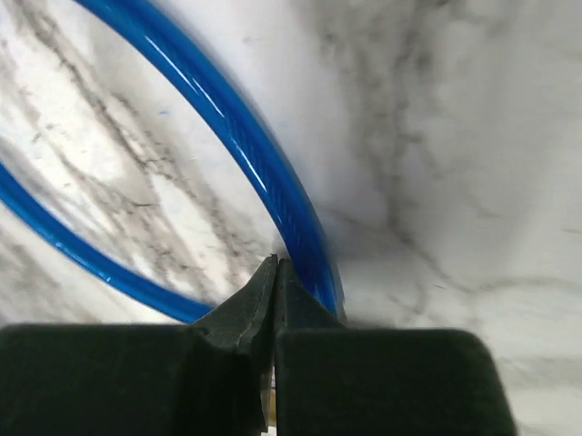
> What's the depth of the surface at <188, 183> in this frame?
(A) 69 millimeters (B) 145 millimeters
(B)
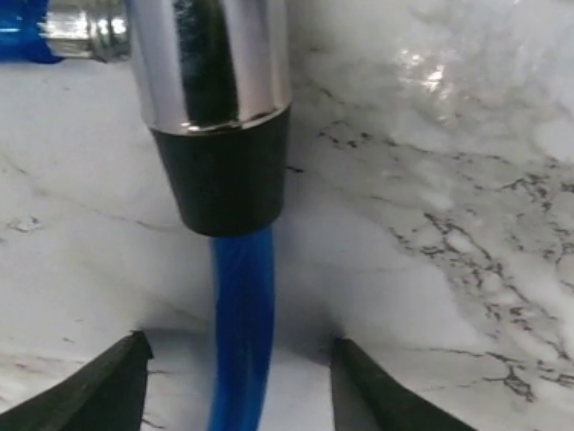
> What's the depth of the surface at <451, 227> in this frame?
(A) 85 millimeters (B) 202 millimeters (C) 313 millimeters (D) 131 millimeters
(D)
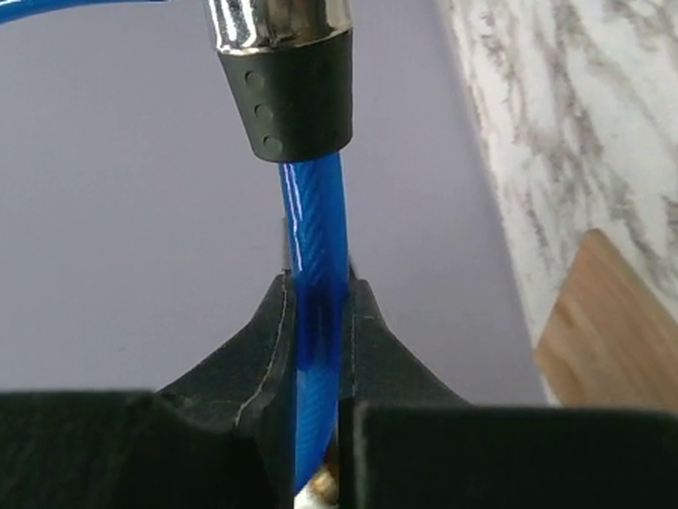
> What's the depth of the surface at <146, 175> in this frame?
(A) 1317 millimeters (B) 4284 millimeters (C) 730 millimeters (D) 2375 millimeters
(C)
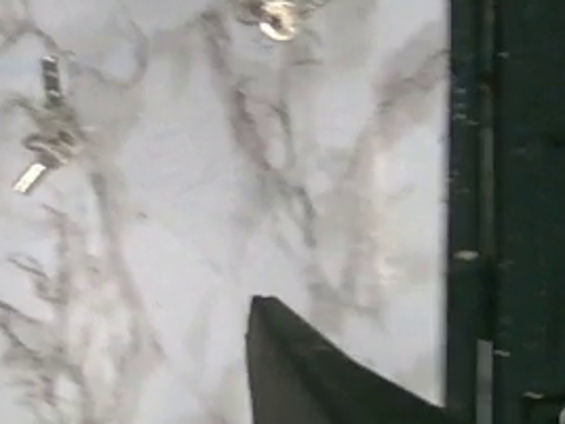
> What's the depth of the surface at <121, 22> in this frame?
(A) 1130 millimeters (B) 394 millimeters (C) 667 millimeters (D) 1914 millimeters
(B)
